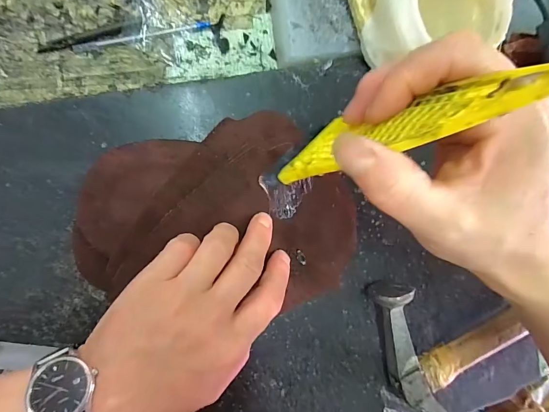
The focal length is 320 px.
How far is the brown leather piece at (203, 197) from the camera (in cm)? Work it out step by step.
Opposite edges: (75, 211), (355, 209)
True size ≈ 18.6 cm
Size in the image = √((355 − 75)² + (211 − 209)²) = 280 px
Depth = focal length × true size ÷ size in the image = 320 × 18.6 ÷ 280 = 21.3 cm
